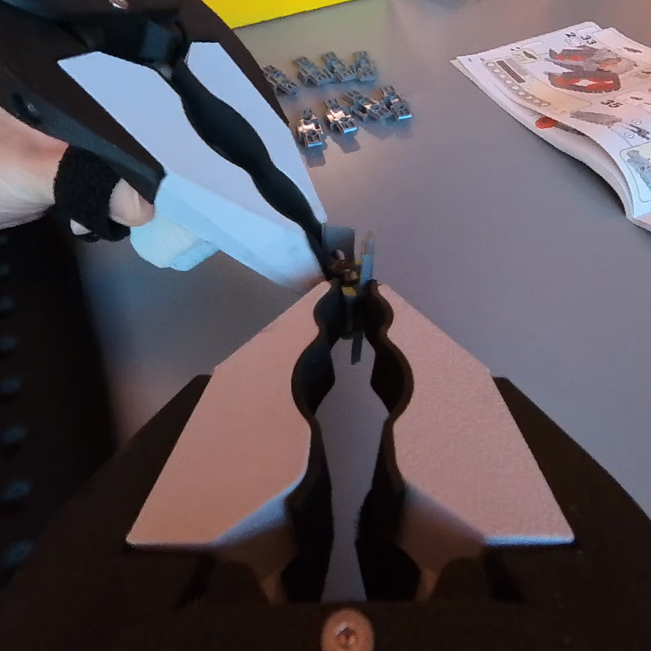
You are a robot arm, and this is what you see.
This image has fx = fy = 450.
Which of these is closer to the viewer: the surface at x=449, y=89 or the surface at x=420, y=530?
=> The surface at x=420, y=530.
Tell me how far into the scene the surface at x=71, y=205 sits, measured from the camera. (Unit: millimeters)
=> 152 mm.
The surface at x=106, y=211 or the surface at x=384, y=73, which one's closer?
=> The surface at x=106, y=211.
